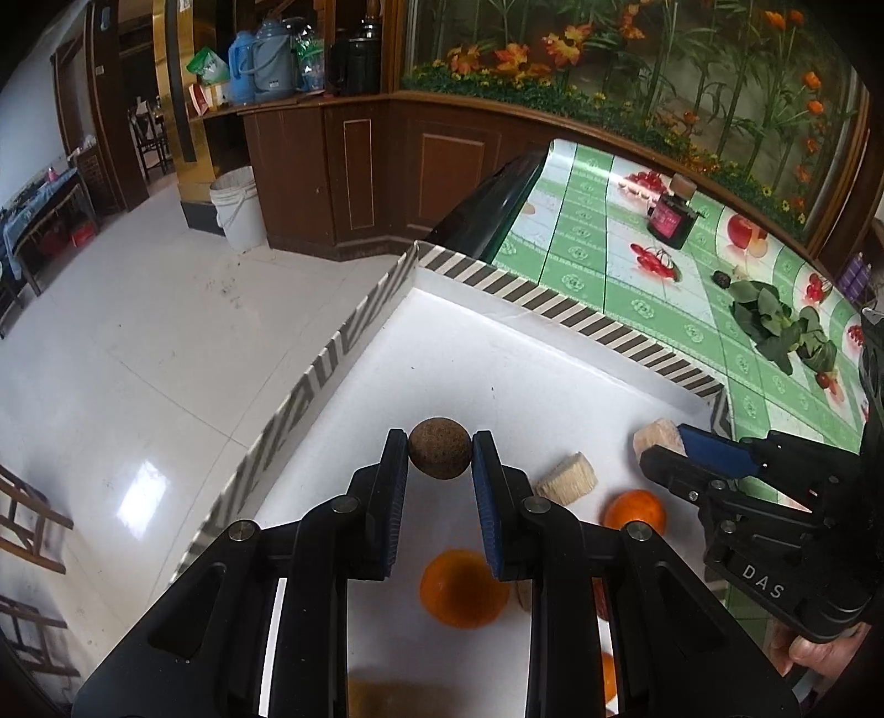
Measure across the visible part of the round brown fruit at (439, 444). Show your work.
Physical size: about 2.2 cm
Endpoints: (439, 417), (439, 479)
Size in the image = 479 - 417 = 62 px
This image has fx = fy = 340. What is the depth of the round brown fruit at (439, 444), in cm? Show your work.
Distance from the camera = focal length * physical size / size in the image = 340 * 2.2 / 62 = 12.1 cm
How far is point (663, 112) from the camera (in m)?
0.74
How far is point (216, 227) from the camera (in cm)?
153.2
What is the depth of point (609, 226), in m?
0.35
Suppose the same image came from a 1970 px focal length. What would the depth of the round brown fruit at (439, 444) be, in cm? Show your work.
Distance from the camera = focal length * physical size / size in the image = 1970 * 2.2 / 62 = 69.9 cm
